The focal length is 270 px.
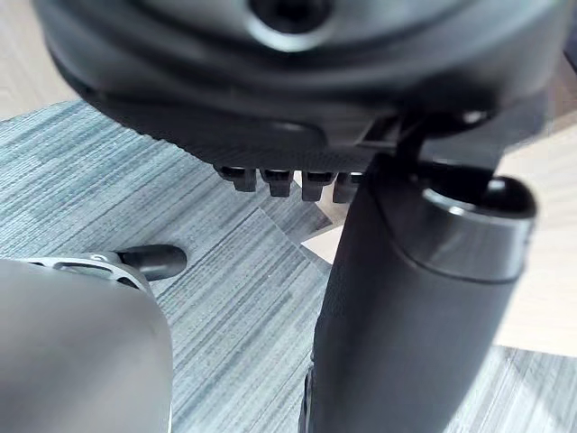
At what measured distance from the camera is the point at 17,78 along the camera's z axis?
370 millimetres

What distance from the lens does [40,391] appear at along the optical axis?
0.133 m

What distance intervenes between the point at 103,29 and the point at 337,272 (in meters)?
0.061

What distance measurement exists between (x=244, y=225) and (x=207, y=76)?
575 millimetres

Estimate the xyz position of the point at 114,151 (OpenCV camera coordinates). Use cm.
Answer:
(-36.7, -15.8, 52.9)

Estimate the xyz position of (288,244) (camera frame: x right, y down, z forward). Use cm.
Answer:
(-2.8, 3.1, 63.5)

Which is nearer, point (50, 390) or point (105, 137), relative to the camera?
point (50, 390)

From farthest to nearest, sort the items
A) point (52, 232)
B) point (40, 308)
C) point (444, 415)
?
point (52, 232), point (40, 308), point (444, 415)

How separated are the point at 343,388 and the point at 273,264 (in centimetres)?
55.8

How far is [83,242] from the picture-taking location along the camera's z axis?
1.617 feet

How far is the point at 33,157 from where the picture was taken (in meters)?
0.480

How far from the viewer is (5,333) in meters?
0.144

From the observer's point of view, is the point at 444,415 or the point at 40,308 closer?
the point at 444,415

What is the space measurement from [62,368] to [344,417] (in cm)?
17.1

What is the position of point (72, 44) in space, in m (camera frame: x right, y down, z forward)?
(-0.035, -0.028, 0.040)

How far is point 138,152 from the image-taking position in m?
0.546

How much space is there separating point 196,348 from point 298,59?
594 mm

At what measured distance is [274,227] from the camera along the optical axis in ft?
2.062

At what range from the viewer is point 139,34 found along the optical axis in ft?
0.122

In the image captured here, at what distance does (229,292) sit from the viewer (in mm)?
571

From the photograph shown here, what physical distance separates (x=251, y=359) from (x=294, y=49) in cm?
61.3

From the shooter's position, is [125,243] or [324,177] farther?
[125,243]

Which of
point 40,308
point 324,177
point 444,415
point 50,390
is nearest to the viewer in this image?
point 444,415
